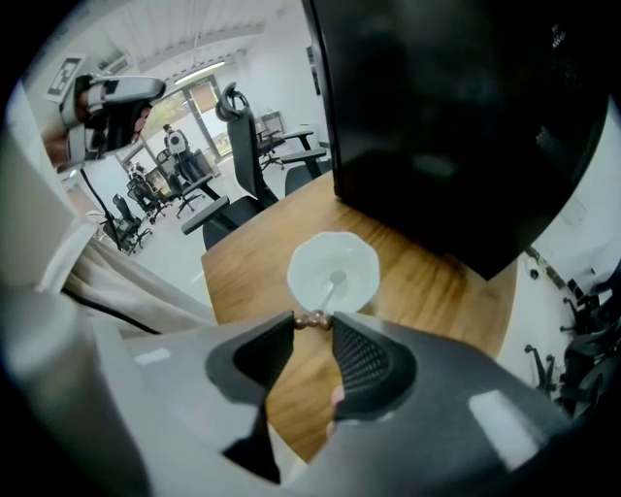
Seen from the camera, the surface at [298, 153] lies at a depth of 0.685 m.
Between the surface at [324, 366] and the surface at [315, 146], the one lying at greater depth is the surface at [315, 146].
From the surface at [210, 248] to the surface at [315, 146] it is 2.691 m.
When the surface at [266, 261] and the surface at [362, 149] are compared by distance to the camera, the closer is the surface at [362, 149].
From where the picture was taken, the surface at [210, 248] is about 0.828 m away.
The z-distance from the camera to the surface at [367, 133] is 0.192 m.
